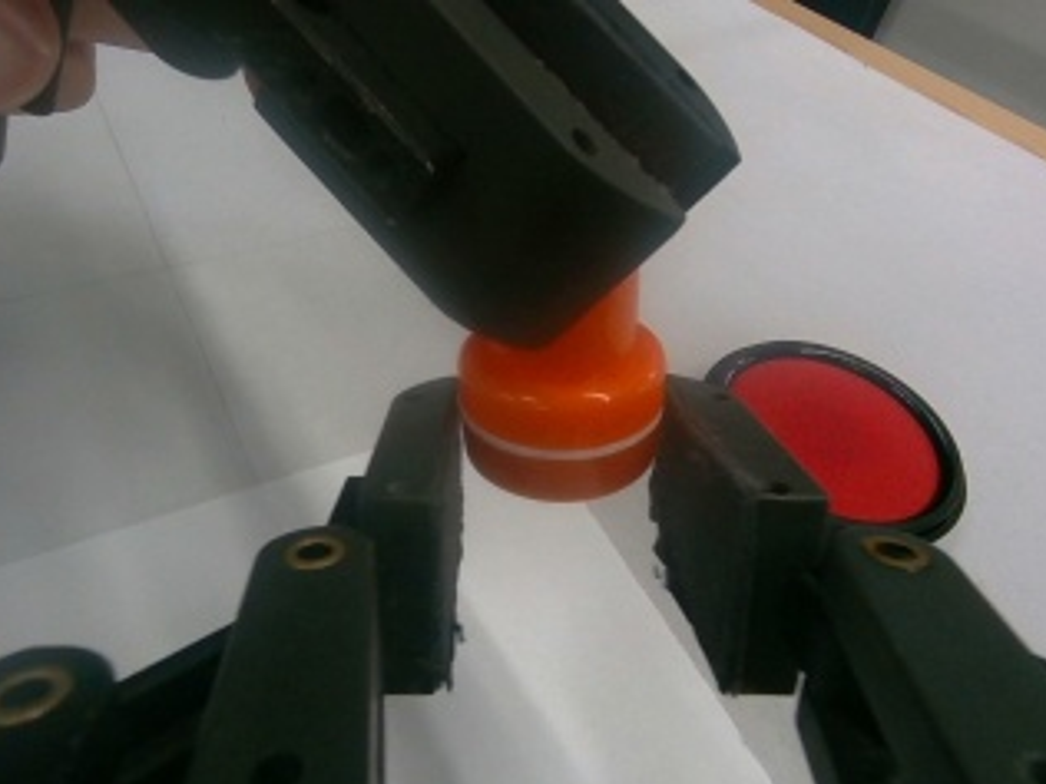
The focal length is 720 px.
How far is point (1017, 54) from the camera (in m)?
1.370
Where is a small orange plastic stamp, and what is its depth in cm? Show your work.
Pixel: (561, 401)
Edges: (468, 442), (663, 368)
Size in the image = √((663 − 468)² + (442 − 368)²) = 209 px
Real size ≈ 2.7 cm
Distance from the camera = focal length × real size ÷ size in the image = 720 × 2.7 ÷ 209 = 9.3 cm
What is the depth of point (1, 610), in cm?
14.4
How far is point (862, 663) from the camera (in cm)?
6.2
